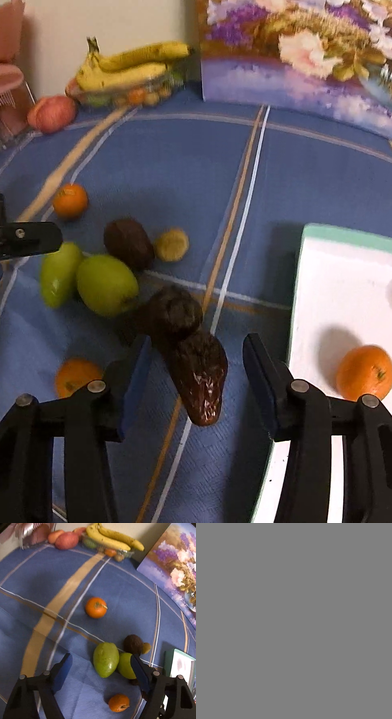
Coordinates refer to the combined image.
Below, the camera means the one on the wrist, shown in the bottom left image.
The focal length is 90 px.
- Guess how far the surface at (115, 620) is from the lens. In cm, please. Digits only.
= 17.3
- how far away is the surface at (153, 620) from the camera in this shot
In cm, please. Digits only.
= 20.9
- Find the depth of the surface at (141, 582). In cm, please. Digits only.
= 25.9
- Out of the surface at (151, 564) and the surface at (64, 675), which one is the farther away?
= surface at (151, 564)
